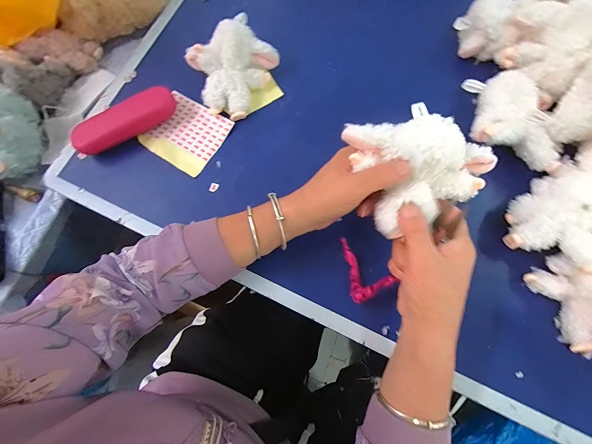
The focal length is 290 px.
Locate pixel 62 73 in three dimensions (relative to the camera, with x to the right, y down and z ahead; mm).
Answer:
(-377, -240, 468)

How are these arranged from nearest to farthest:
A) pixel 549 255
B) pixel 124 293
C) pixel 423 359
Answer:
1. pixel 423 359
2. pixel 124 293
3. pixel 549 255

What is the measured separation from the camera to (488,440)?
2.063 feet

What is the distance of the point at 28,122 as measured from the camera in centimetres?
43.3

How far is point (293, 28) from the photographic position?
47.2 cm

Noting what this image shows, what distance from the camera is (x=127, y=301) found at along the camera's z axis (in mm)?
306

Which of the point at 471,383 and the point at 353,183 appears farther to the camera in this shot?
the point at 471,383

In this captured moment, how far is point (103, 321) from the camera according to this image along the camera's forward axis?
0.867 ft

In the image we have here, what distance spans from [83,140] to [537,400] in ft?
2.099

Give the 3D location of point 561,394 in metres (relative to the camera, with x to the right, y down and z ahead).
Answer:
(0.291, 0.189, 0.317)

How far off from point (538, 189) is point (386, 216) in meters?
0.218

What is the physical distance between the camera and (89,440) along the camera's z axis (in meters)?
0.200

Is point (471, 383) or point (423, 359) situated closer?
point (423, 359)

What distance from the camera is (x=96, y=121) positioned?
0.402 metres

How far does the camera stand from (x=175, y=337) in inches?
19.56

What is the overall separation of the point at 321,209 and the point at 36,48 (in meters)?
0.536

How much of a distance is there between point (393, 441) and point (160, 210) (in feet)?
1.265

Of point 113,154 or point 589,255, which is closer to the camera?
point 589,255

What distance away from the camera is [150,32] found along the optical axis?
1.597 feet

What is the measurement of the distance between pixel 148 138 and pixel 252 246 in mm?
251

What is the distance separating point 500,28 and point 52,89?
661 mm

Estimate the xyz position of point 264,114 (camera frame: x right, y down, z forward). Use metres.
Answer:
(-0.048, -0.162, 0.436)

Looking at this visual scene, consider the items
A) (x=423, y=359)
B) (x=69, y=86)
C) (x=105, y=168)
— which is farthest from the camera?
(x=69, y=86)
